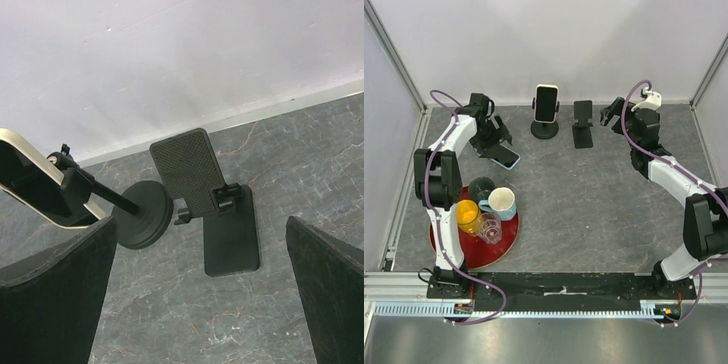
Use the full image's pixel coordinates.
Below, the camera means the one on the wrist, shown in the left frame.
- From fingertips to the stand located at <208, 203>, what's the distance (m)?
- about 0.177 m
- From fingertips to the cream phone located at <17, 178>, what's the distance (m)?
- about 0.231 m
